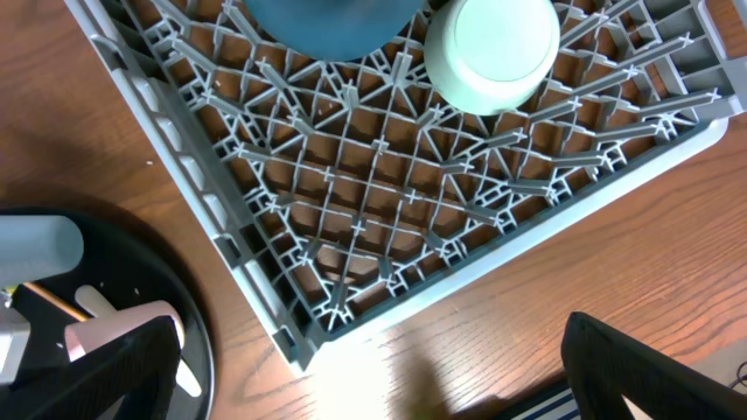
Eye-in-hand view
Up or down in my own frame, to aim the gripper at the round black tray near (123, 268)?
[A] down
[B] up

A

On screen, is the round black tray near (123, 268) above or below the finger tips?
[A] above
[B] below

A

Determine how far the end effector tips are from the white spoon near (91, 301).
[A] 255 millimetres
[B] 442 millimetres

B

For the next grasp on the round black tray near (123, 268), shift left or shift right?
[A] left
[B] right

A

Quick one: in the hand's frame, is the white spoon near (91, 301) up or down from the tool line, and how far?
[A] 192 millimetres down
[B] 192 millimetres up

A

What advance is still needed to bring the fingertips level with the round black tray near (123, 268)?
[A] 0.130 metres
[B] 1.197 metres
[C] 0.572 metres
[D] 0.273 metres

D

